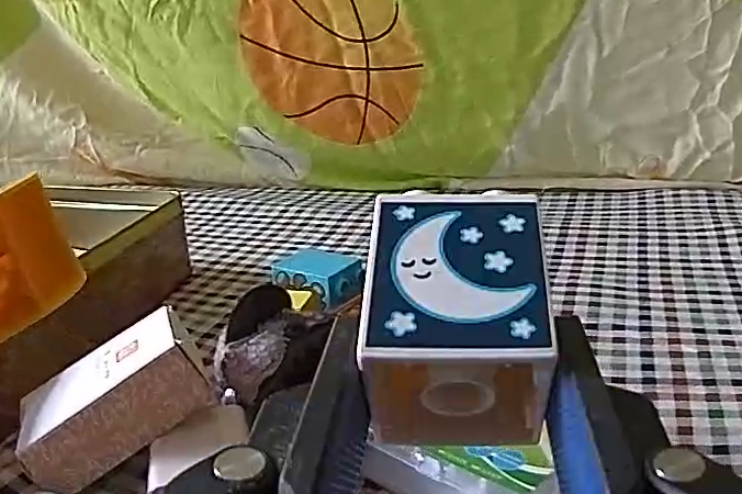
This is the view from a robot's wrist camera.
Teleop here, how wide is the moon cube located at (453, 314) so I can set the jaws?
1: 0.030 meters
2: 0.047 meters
1

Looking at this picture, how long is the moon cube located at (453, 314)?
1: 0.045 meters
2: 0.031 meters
1

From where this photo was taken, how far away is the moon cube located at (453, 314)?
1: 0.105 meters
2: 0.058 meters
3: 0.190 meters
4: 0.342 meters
1

